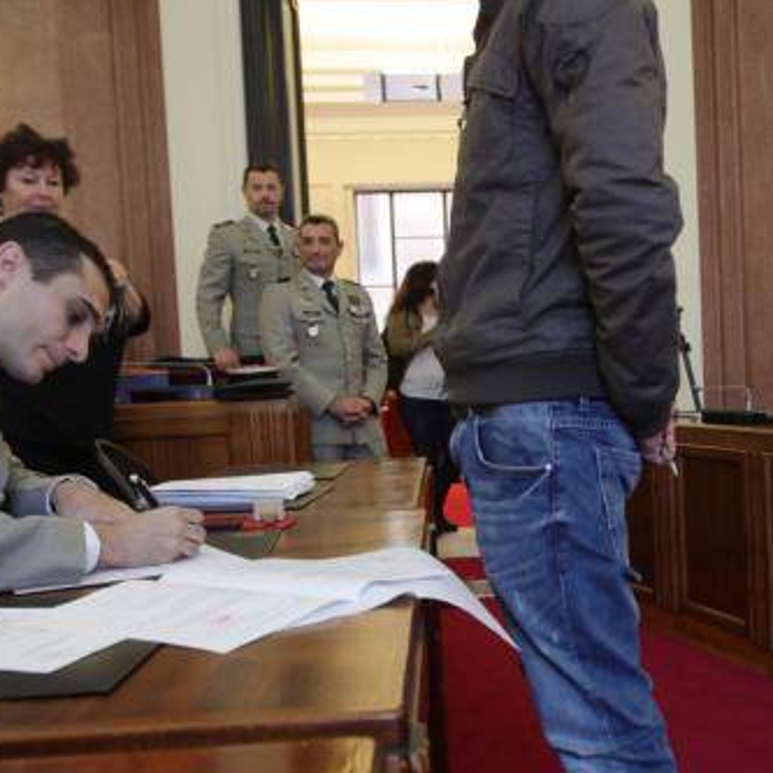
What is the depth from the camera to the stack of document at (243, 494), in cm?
187.9
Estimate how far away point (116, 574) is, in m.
1.330
